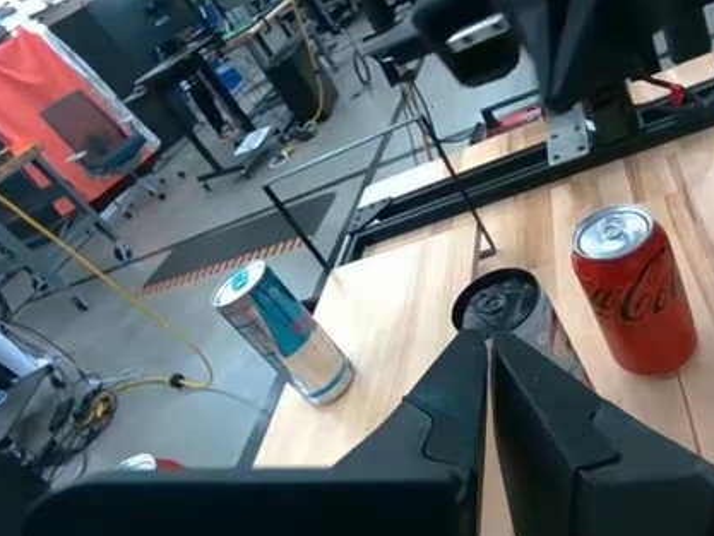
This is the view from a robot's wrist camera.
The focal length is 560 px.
Query: depth from camera for pixel (617, 298)
Reply in plain English.
Result: The camera is 1 foot from pixel (617, 298).
Query: Depth to pixel (142, 14), please. Reply in plain English.
Result: Pixel (142, 14) sits about 13 feet away.
Query: Identify whichever of pixel (142, 117) and pixel (637, 19) lies farther from the camera. Reply in plain English.
Result: Pixel (142, 117), by depth.
Query: What's the distance from my viewpoint to pixel (673, 273)? Reply in plain English.
Result: Its depth is about 1 foot.
Query: Tell me the distance between the camera and pixel (93, 393). Reply in plain English.
Result: It's roughly 10 feet from the lens.
